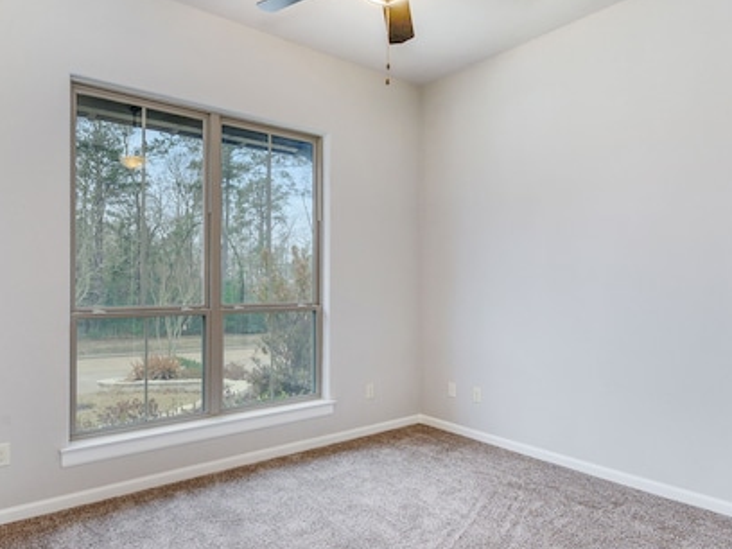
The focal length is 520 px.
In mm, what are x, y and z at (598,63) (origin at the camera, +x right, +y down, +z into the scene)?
(1473, -1343, 3434)

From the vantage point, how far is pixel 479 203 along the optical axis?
412 centimetres

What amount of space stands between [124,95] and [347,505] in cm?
270

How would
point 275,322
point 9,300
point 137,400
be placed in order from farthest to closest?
point 275,322 > point 137,400 > point 9,300

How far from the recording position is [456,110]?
4.31m

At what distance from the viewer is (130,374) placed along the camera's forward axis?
3069mm

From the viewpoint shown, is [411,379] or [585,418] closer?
[585,418]

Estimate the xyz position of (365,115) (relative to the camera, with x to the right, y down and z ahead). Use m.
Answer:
(-0.02, -1.27, 4.20)

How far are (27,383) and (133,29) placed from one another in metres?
2.07

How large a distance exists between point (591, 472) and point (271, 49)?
3.54 metres

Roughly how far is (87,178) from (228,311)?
119cm

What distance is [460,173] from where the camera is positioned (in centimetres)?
428

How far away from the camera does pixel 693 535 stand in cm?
259

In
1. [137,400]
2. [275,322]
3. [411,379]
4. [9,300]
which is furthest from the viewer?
[411,379]

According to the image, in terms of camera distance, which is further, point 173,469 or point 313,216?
point 313,216

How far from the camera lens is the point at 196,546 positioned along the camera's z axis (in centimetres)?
236

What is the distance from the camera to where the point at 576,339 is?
3528mm

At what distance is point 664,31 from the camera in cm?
312

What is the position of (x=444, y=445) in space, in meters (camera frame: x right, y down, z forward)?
(0.58, 1.29, 3.92)

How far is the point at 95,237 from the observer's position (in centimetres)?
295

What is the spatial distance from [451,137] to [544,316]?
166 cm

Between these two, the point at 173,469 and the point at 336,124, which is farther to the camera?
the point at 336,124

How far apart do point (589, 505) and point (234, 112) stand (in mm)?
3223
